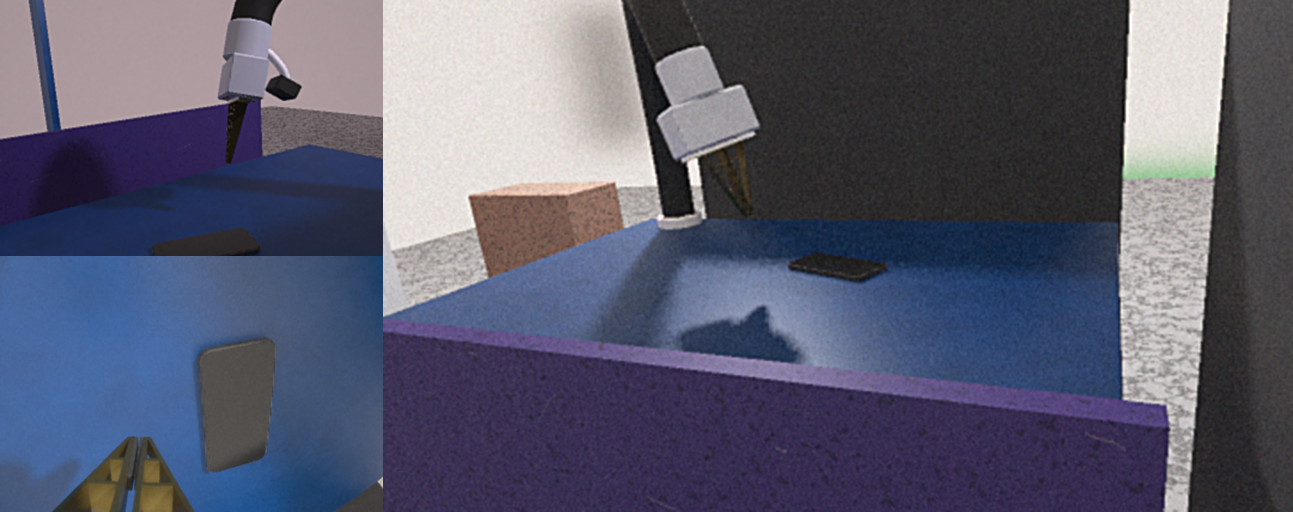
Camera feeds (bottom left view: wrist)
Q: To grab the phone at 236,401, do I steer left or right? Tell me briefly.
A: Right, judging by the image.
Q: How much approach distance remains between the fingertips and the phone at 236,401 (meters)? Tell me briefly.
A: Around 0.107 metres forward.
